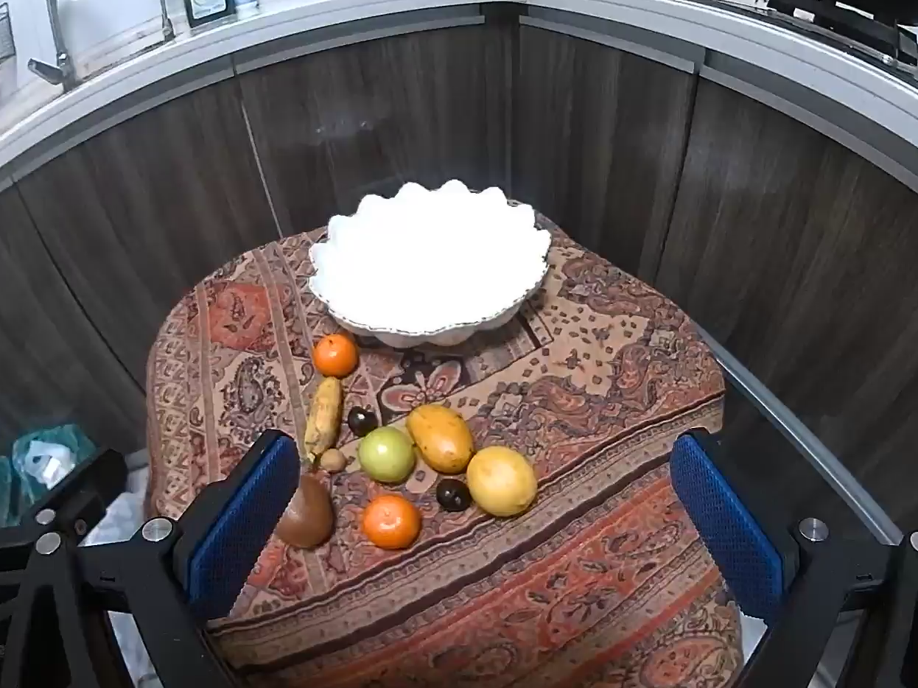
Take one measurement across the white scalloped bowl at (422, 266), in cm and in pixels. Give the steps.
Actual size ≈ 27.3 cm
Opposite edges: (314, 269), (545, 258)
Apparent size = √((545 − 314)² + (269 − 258)²) = 231 px
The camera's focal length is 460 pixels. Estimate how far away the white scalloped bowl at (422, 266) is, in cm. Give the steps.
Distance from the camera = focal length × actual size ÷ apparent size = 460 × 27.3 ÷ 231 = 54.4 cm
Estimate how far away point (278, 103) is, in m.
0.572
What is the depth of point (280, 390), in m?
0.453
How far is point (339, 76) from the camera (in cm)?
59.5
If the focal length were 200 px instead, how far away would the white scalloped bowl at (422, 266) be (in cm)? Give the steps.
Distance from the camera = focal length × actual size ÷ apparent size = 200 × 27.3 ÷ 231 = 23.6 cm
